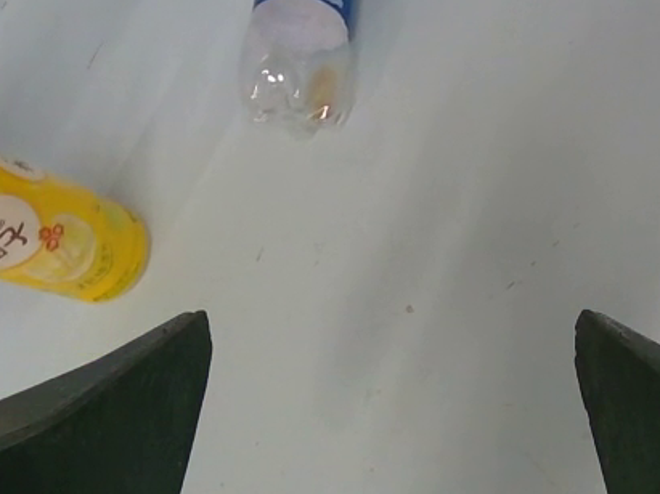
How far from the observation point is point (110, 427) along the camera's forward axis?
10.3cm

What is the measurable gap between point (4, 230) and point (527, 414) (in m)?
0.29

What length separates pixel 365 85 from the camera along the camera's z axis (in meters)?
0.40

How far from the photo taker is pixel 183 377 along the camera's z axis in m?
0.14

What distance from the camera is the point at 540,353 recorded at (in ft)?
1.00

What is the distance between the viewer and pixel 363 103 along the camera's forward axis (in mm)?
393

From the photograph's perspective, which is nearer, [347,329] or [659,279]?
[659,279]

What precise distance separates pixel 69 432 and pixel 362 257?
27.9 cm

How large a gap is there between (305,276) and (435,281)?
8.1 cm

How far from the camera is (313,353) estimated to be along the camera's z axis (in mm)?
361

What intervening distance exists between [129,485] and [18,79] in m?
0.53

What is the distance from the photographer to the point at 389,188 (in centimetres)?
36.8

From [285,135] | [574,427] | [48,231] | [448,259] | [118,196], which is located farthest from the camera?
[118,196]

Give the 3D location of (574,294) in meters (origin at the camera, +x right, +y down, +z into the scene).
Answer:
(0.123, 0.024, 0.306)

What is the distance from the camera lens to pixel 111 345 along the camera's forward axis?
0.43m

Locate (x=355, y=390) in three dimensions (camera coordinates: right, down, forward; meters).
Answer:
(0.015, 0.079, 0.344)

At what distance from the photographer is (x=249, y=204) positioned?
1.345ft

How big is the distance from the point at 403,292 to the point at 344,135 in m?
0.11

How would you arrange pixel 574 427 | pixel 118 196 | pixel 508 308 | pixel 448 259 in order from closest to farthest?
pixel 574 427 < pixel 508 308 < pixel 448 259 < pixel 118 196

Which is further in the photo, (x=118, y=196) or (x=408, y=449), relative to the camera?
(x=118, y=196)

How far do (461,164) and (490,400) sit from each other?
0.13 metres

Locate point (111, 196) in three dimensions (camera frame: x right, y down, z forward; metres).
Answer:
(-0.154, -0.036, 0.465)
